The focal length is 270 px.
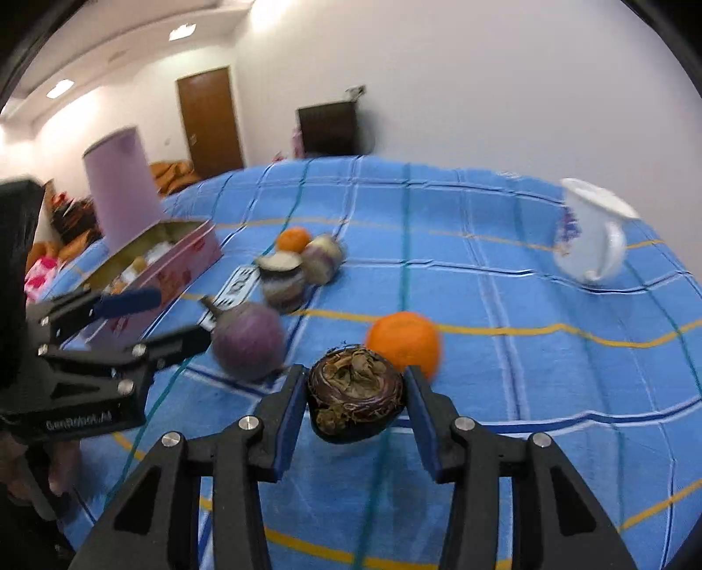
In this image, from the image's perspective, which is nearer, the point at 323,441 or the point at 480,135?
the point at 323,441

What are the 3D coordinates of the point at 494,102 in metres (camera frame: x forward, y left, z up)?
(0.852, -0.639, 0.912)

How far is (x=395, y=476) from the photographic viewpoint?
114mm

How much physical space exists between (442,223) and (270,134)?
3.27m

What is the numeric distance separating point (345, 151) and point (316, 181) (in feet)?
5.15

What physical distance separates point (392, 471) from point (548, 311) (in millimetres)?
173

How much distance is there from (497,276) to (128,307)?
0.31 meters

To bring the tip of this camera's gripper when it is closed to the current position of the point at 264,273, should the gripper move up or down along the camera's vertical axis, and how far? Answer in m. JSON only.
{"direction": "up", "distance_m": 0.059}

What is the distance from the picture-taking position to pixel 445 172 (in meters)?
0.33

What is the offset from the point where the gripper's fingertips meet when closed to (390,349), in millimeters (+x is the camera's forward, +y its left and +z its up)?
(13, -18, 11)

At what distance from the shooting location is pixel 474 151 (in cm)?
109.1

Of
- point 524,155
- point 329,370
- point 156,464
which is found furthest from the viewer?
point 524,155

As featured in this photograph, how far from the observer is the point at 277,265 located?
20.6 centimetres

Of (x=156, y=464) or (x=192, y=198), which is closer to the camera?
(x=156, y=464)

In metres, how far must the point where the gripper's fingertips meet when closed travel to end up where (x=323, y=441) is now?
0.04

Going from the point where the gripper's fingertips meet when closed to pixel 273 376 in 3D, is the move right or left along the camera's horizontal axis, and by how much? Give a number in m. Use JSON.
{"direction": "left", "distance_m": 0.055}

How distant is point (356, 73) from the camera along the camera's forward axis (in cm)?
133.6

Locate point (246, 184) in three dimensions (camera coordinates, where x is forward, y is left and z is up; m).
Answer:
(0.395, 0.180, 0.197)

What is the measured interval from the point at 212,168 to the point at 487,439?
4631mm

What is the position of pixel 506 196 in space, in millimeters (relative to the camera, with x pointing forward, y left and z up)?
(298, -202, 141)

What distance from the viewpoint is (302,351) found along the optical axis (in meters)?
0.18

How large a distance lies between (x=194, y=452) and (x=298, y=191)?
14.76 inches

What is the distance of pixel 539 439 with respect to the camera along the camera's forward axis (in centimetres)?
5.9

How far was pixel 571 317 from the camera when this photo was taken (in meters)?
0.17

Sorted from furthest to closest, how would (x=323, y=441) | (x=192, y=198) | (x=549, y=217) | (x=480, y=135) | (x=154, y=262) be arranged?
(x=480, y=135) → (x=192, y=198) → (x=549, y=217) → (x=154, y=262) → (x=323, y=441)

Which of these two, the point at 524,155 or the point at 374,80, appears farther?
the point at 374,80

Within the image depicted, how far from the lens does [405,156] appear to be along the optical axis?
4.788 ft
